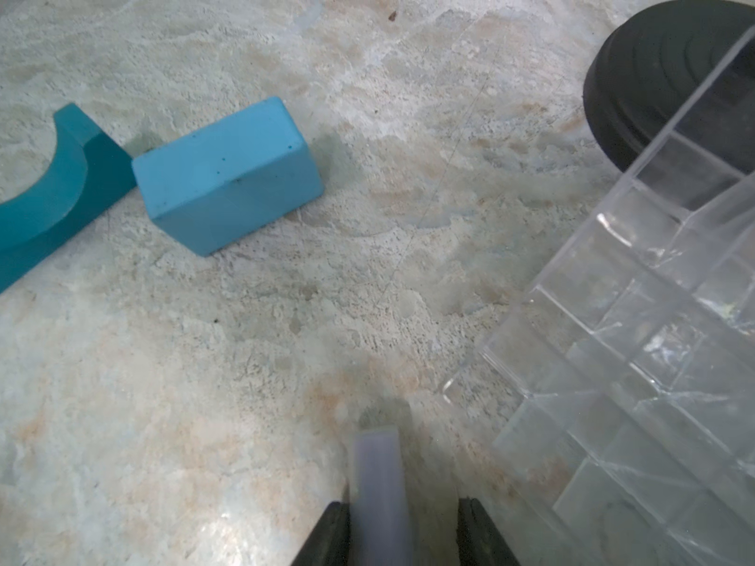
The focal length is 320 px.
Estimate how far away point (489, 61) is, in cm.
14.7
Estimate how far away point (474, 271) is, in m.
0.119
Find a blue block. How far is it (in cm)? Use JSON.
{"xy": [225, 179], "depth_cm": 10.0}
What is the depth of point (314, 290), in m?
0.115
